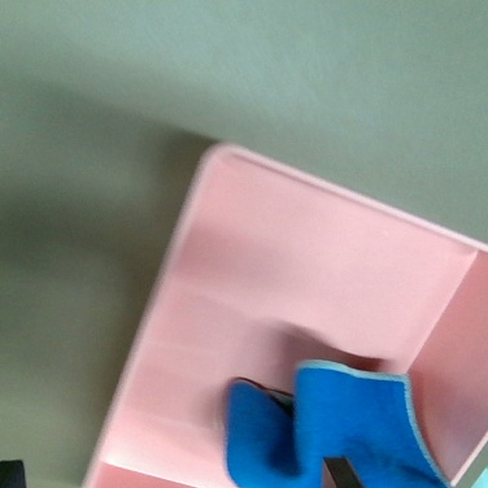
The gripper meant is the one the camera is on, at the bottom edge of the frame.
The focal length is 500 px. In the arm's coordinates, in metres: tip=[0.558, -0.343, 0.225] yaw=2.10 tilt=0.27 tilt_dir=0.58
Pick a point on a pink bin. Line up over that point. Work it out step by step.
Pink bin: at (310, 256)
Going straight down, the gripper lands at: (187, 245)
Gap right in the picture ≈ 0.093 m
Gap up in the picture ≈ -0.009 m
Picture right, in the arm's axes = (cos(yaw), sin(yaw)) = (cos(2.10), sin(2.10)) = (-0.505, 0.863)
Picture up, in the arm's axes = (-sin(yaw), cos(yaw)) = (-0.863, -0.505)
Move = gap right · picture right + gap up · picture up = 0.093 · (-0.505, 0.863) + (-0.009) · (-0.863, -0.505) = (-0.039, 0.085) m
Target = tip + move = (0.558, -0.343) + (-0.039, 0.085) = (0.519, -0.258) m
Distance to move = √((-0.039)² + 0.085²) = 0.094 m
Lined up to begin with (within 0.02 m)? 0.094 ≥ 0.02, so no
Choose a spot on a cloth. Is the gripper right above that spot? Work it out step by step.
Cloth: at (349, 436)
Going straight down, the gripper lands at: (187, 245)
Gap right in the picture ≈ 0.109 m
Gap up in the picture ≈ -0.109 m
Picture right, in the arm's axes = (cos(yaw), sin(yaw)) = (cos(2.10), sin(2.10)) = (-0.505, 0.863)
Picture up, in the arm's axes = (-sin(yaw), cos(yaw)) = (-0.863, -0.505)
Move = gap right · picture right + gap up · picture up = 0.109 · (-0.505, 0.863) + (-0.109) · (-0.863, -0.505) = (0.039, 0.149) m
Target = tip + move = (0.558, -0.343) + (0.039, 0.149) = (0.597, -0.194) m
Distance to move = √(0.039² + 0.149²) = 0.154 m
Lined up (within 0.02 m)? 0.154 ≥ 0.02, so no
